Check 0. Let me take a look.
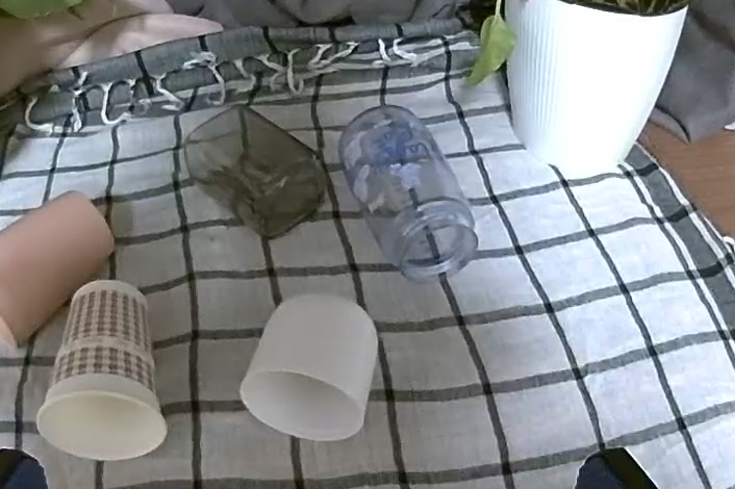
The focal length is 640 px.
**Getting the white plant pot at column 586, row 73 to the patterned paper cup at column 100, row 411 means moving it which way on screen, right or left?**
left

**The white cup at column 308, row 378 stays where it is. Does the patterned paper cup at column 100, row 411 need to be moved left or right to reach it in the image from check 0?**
right

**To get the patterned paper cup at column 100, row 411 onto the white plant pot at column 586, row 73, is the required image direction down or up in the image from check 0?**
up

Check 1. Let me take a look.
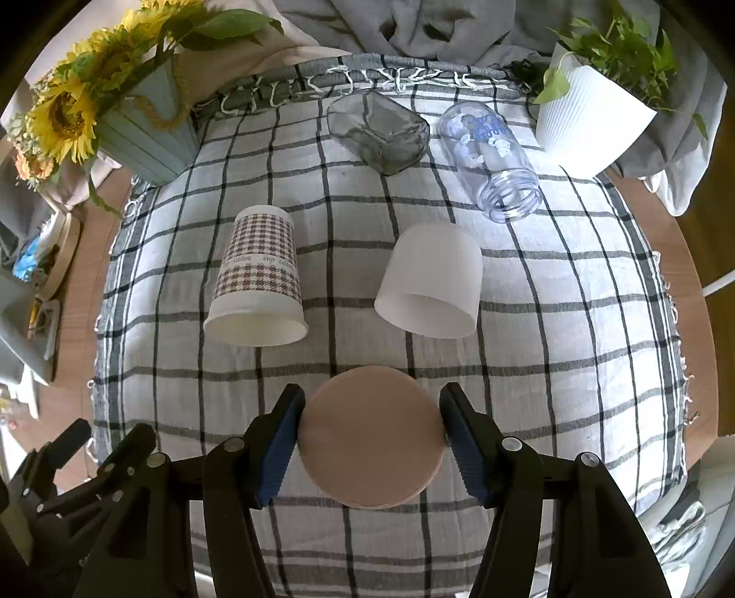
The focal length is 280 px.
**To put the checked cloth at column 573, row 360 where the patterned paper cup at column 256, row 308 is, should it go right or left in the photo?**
left

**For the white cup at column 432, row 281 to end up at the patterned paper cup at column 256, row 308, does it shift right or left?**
left

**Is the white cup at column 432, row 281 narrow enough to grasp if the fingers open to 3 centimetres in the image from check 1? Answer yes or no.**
no

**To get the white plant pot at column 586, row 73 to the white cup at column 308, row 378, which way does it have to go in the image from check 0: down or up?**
down

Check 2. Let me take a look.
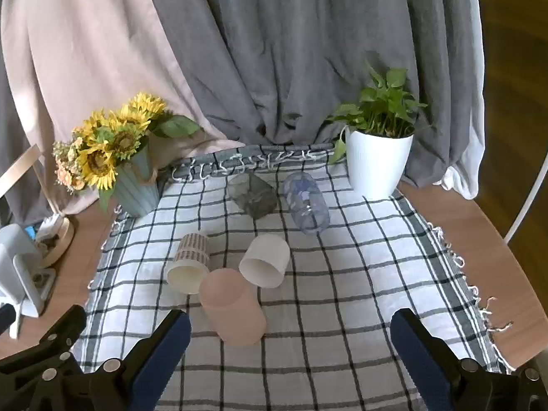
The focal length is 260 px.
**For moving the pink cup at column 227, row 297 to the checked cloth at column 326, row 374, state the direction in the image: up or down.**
down

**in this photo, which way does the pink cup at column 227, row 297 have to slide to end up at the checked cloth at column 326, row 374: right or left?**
right

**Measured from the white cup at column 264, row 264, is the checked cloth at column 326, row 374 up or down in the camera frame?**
down

